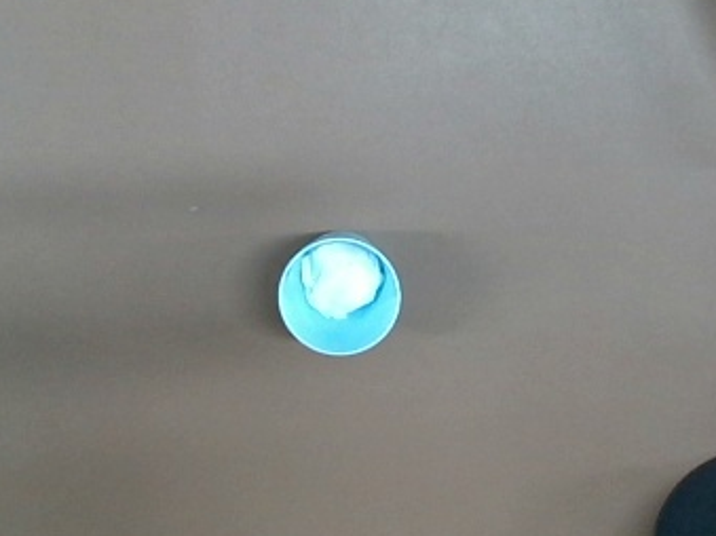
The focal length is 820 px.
Can you tell how far the point at (x=461, y=292) is from the camera (centimetres)? No need to be exact.
60 cm
How far is the point at (x=691, y=258) located from the point at (x=461, y=292) (centimetres)? No need to be exact.
17 cm
Using depth, how far is the point at (x=172, y=233) from the point at (x=178, y=380) (centimetres)? No need to be exact.
11 cm
